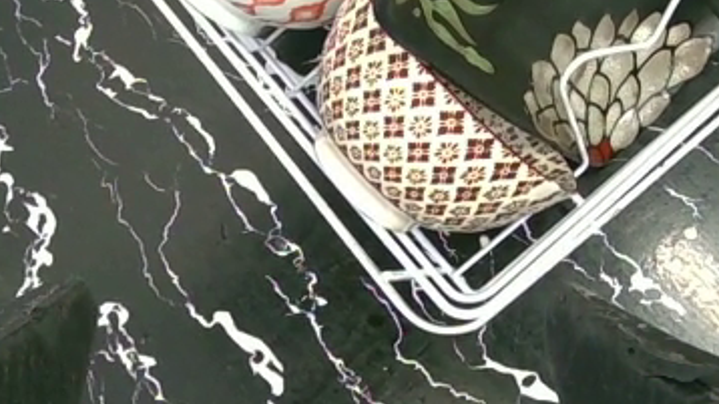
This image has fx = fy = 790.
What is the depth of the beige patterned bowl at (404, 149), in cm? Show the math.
Actual span ≈ 8.6 cm
Edges: (322, 68), (508, 222)
Span in pixels = √((508 − 322)² + (222 − 68)²) = 241 px
Depth = focal length × actual span / span in pixels = 790 × 8.6 / 241 = 28.2 cm
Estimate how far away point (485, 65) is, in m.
0.272
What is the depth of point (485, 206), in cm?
26.9
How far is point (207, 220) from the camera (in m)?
0.409
